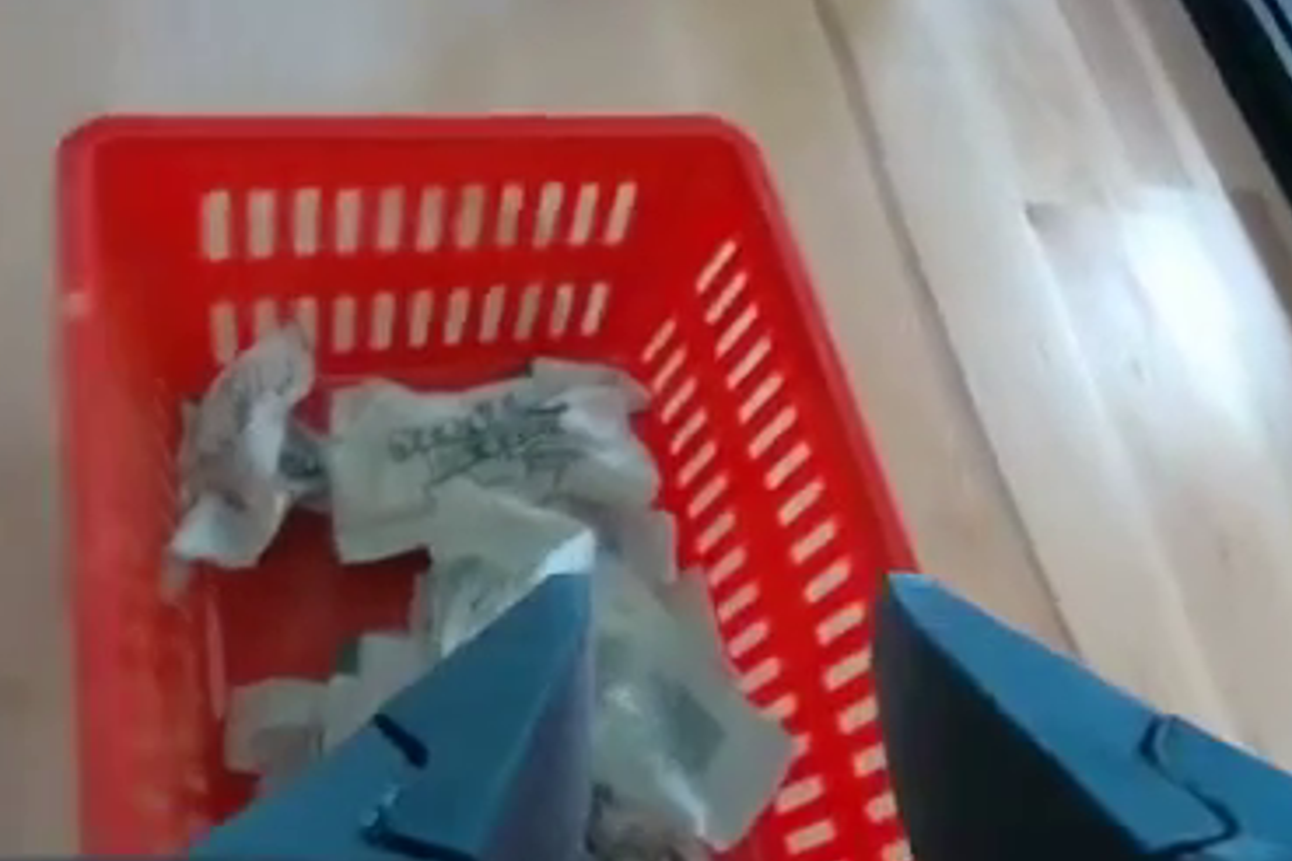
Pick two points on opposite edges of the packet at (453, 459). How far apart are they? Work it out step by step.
Actual size ~ 5.1 cm
Endpoints: (329, 477), (631, 434)
Size in pixels = sqrt((631 - 329)**2 + (477 - 434)**2) = 305 px
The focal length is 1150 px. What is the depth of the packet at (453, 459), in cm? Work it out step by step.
Depth = focal length * actual size / size in pixels = 1150 * 5.1 / 305 = 19.2 cm
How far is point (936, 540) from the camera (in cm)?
24.3
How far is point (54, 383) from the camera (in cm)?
20.6
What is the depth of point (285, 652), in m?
0.191
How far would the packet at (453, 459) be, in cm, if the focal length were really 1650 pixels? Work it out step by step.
Depth = focal length * actual size / size in pixels = 1650 * 5.1 / 305 = 27.6 cm
